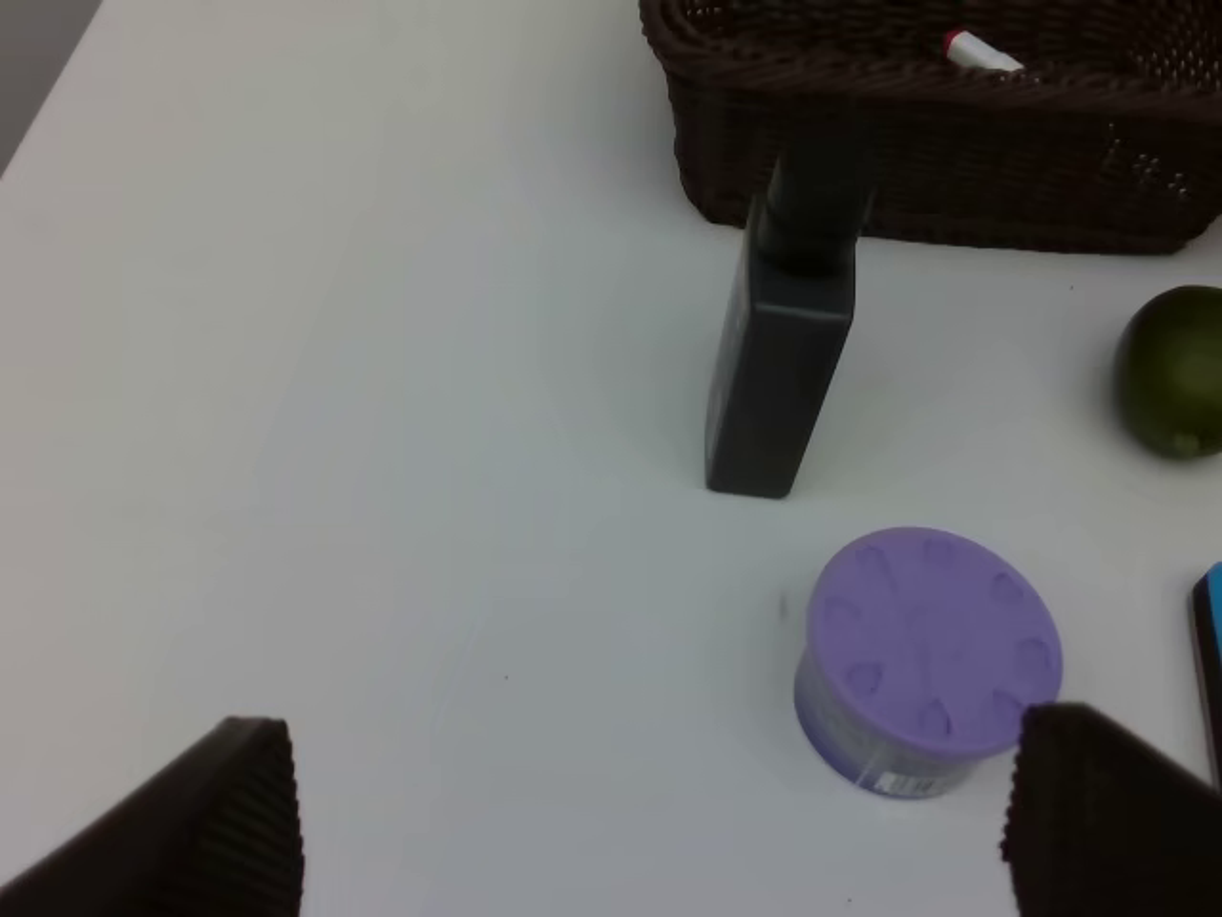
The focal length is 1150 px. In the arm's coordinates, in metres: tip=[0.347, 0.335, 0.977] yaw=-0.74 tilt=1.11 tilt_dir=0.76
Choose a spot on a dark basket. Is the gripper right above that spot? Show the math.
Dark basket: pixel (1083, 151)
Going straight down, the gripper lands: below the image
Offset right in the image ≈ 0.204 m
Offset up in the image ≈ 0.340 m
Image right, in the arm's axes = (cos(yaw), sin(yaw)) = (cos(-0.74), sin(-0.74)) = (0.738, -0.674)
Image up, in the arm's axes = (-sin(yaw), cos(yaw)) = (0.674, 0.738)
Move = offset right * image right + offset up * image up = 0.204 * (0.738, -0.674) + 0.340 * (0.674, 0.738) = (0.380, 0.113) m
Goal = tip + move = (0.347, 0.335) + (0.380, 0.113) = (0.727, 0.448) m
Distance to move = sqrt(0.380^2 + 0.113^2) = 0.396 m
Lined up (within 0.02 m)? 0.396 >= 0.02, so no
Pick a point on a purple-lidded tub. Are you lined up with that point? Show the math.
Purple-lidded tub: pixel (930, 639)
Going straight down, the gripper lands: below the image
Offset right in the image ≈ 0.115 m
Offset up in the image ≈ 0.128 m
Image right, in the arm's axes = (cos(yaw), sin(yaw)) = (cos(-0.74), sin(-0.74)) = (0.738, -0.674)
Image up, in the arm's axes = (-sin(yaw), cos(yaw)) = (0.674, 0.738)
Move = offset right * image right + offset up * image up = 0.115 * (0.738, -0.674) + 0.128 * (0.674, 0.738) = (0.171, 0.017) m
Goal = tip + move = (0.347, 0.335) + (0.171, 0.017) = (0.518, 0.352) m
Distance to move = sqrt(0.171^2 + 0.017^2) = 0.172 m
Lined up (within 0.02 m)? 0.172 >= 0.02, so no
